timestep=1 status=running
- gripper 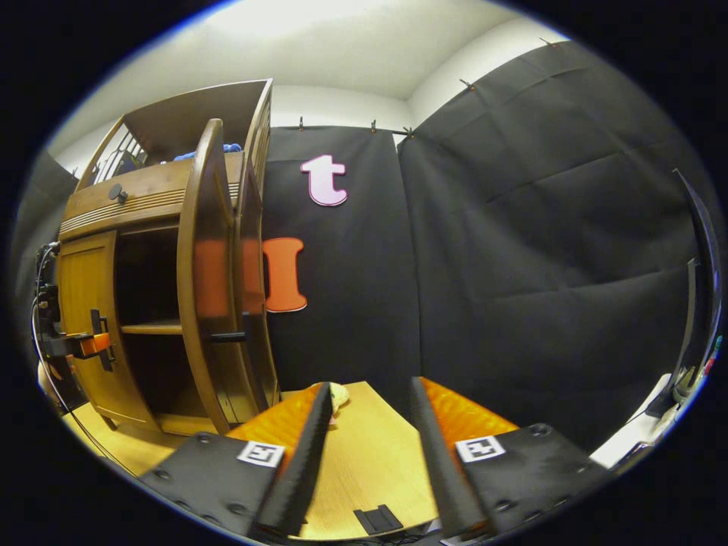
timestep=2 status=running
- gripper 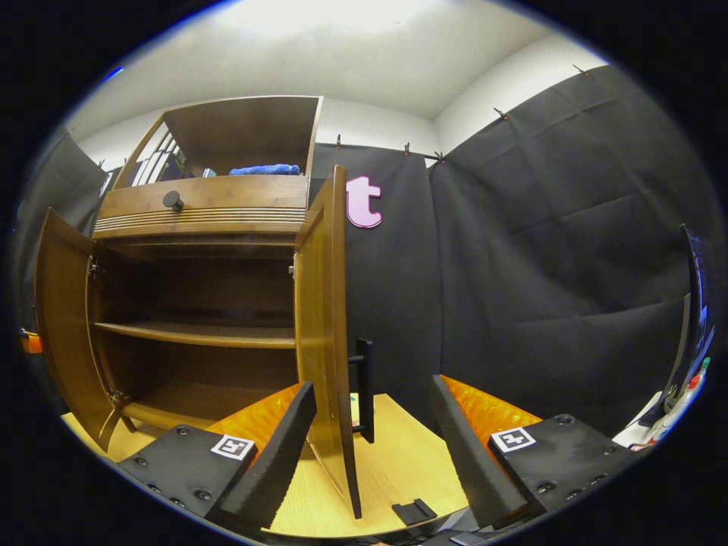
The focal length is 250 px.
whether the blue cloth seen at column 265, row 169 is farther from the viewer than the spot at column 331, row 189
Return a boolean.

True

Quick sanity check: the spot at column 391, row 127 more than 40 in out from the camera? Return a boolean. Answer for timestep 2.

True

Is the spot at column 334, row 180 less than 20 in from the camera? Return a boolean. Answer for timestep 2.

True

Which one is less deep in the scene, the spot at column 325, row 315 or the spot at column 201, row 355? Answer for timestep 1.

spot at column 201, row 355

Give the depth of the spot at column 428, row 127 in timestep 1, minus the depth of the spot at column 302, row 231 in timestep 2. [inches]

24.5

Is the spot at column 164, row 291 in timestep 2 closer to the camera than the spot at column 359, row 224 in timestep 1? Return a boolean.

True

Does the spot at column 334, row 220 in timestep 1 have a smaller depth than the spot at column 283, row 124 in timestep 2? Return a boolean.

False

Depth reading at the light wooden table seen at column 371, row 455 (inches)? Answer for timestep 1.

16.1

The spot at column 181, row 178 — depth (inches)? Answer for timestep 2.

21.5

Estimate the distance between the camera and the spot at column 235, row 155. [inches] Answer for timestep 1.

15.7

